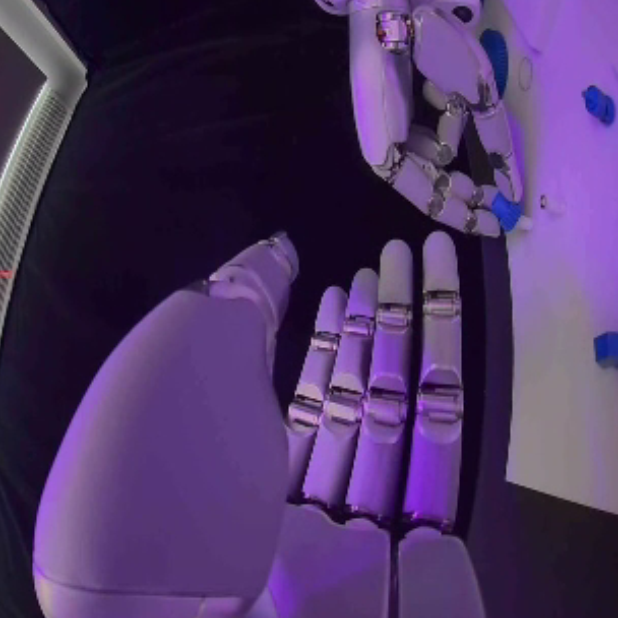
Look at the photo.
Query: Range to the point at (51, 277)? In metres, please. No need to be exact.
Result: Roughly 0.76 m.
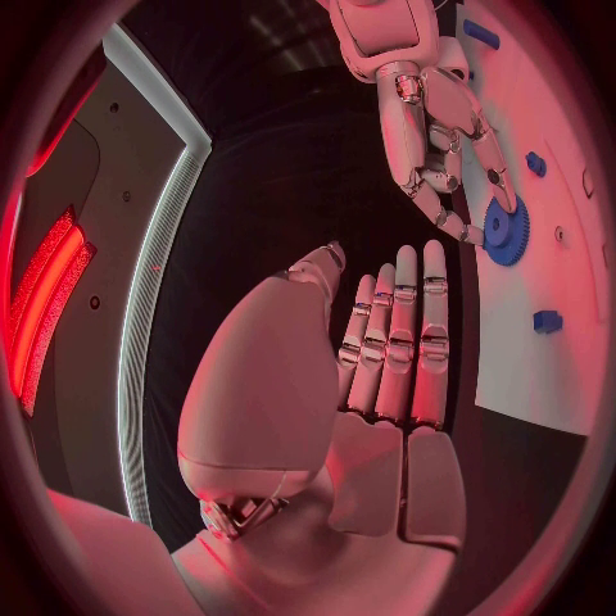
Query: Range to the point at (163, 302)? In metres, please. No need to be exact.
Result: Roughly 0.97 m.
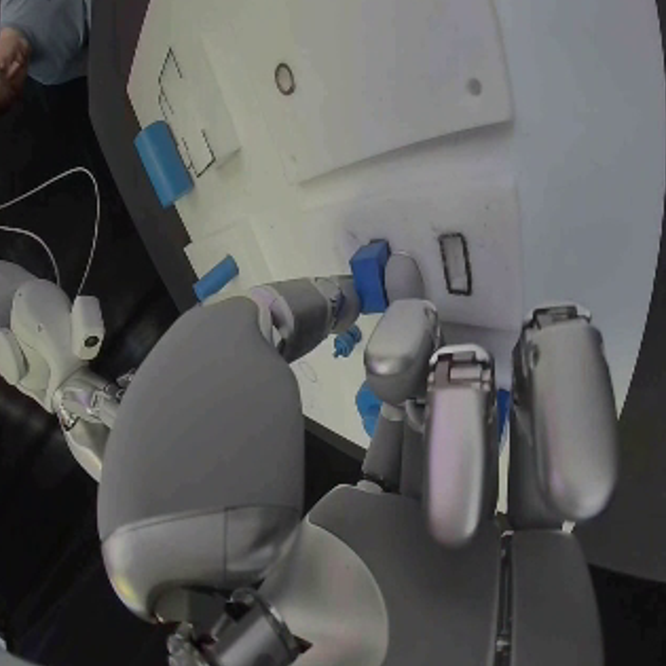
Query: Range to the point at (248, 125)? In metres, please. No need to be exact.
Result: Roughly 0.15 m.
